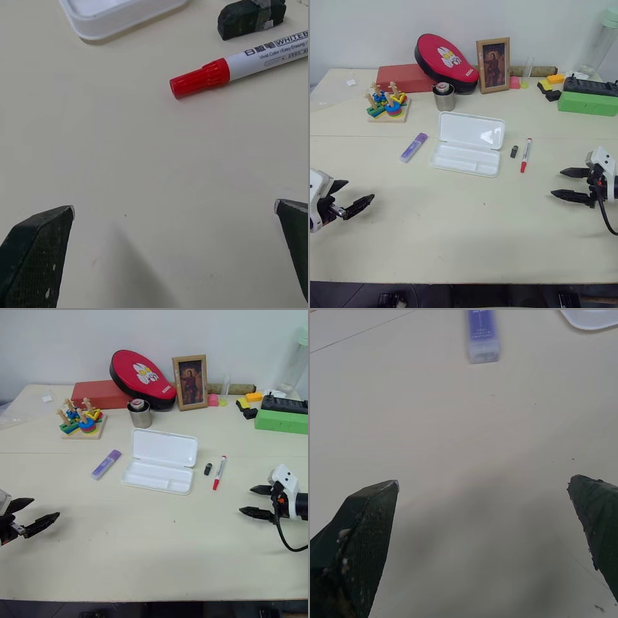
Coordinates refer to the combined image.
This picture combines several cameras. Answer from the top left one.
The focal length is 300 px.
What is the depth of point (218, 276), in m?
0.11
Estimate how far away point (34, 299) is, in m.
0.07
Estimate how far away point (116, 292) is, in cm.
11.9
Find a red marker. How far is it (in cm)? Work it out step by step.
Position in the image: (279, 50)
Edges: (279, 39), (287, 62)
Span in pixels = sqrt((287 - 279)^2 + (62 - 39)^2) = 24 px
Real span ≈ 1.3 cm
Distance from the camera = focal length * real span / span in pixels = 300 * 1.3 / 24 = 16.2 cm
